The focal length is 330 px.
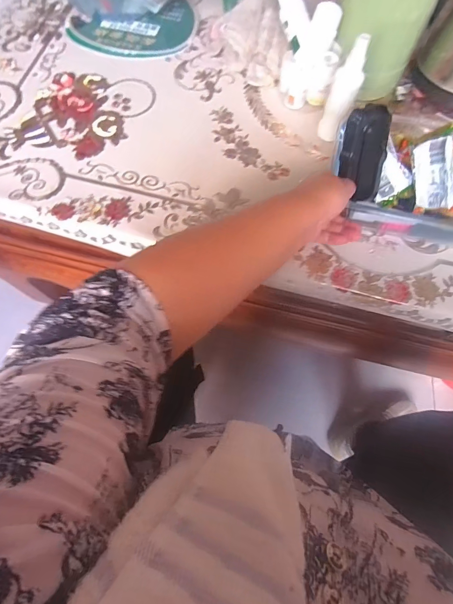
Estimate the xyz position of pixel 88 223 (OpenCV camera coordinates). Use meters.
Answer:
(-0.188, -0.107, 0.457)

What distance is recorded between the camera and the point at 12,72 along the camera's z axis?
1.824ft

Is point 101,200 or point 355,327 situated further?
point 355,327

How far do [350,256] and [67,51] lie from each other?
0.586 m

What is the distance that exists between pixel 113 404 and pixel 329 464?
0.268 metres

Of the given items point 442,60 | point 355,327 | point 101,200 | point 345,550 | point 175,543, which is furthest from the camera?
point 355,327

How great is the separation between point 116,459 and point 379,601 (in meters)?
0.174

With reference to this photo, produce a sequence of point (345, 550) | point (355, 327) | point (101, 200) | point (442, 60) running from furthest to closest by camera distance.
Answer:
point (355, 327) → point (442, 60) → point (101, 200) → point (345, 550)

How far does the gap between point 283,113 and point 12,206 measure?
0.431 m

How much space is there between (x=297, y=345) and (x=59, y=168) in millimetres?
682

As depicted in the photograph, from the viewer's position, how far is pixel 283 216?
0.335m

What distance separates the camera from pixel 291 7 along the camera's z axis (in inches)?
18.07

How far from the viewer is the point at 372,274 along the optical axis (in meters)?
0.444

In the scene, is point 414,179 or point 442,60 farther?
point 442,60

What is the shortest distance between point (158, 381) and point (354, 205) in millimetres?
321

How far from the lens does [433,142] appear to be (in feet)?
1.255

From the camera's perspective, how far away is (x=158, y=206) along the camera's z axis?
1.556ft

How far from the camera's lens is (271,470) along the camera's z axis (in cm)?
19.6

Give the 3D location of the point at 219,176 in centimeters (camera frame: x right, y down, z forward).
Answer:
(-1.1, -18.4, 49.2)

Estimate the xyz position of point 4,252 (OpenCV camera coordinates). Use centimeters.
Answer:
(-44.4, -9.9, 67.0)

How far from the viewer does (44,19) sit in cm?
60.5

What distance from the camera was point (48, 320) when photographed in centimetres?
23.2

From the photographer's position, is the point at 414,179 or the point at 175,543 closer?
the point at 175,543
